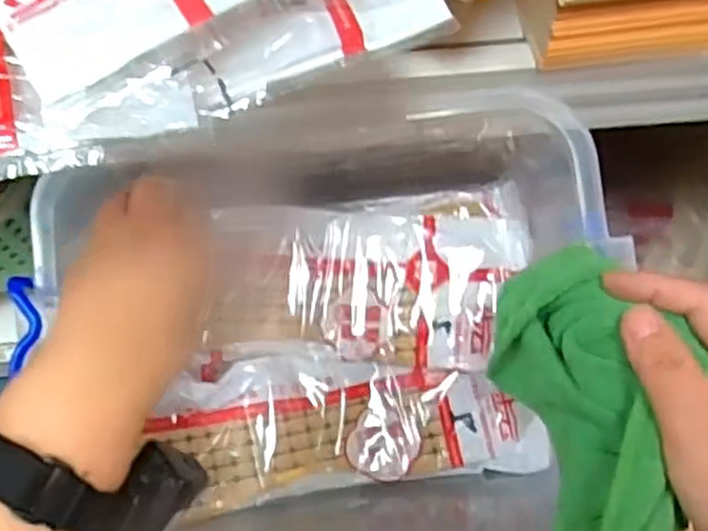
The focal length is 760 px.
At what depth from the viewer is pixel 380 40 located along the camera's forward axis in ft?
0.91

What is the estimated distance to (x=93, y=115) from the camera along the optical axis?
23.4 cm

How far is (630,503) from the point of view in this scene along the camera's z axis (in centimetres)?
33.6

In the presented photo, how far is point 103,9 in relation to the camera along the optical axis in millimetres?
237

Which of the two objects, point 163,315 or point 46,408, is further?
point 163,315

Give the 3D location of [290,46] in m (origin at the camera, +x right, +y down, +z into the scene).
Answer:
(-0.023, -0.079, 0.274)

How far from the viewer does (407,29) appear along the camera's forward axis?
0.907ft

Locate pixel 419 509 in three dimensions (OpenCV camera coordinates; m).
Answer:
(0.043, 0.161, 0.503)

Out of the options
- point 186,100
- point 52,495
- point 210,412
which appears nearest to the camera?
point 186,100

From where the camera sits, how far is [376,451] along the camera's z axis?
0.50 metres

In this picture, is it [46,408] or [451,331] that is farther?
[451,331]

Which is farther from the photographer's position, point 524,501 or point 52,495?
point 524,501

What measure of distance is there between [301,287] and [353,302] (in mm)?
36

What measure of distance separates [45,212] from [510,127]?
29.5 centimetres

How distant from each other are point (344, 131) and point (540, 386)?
216 mm

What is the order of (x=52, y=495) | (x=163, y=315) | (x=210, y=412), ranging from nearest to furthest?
(x=52, y=495), (x=163, y=315), (x=210, y=412)

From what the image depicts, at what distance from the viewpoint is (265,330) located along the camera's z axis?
499mm

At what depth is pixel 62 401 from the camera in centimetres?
31.7

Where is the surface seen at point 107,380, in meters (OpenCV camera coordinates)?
(-0.109, 0.051, 0.331)

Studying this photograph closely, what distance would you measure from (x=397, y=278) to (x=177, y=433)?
174 millimetres

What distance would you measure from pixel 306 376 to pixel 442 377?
8.9 cm

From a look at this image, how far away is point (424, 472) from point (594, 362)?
0.17 meters

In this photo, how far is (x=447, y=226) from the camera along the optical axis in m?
0.51
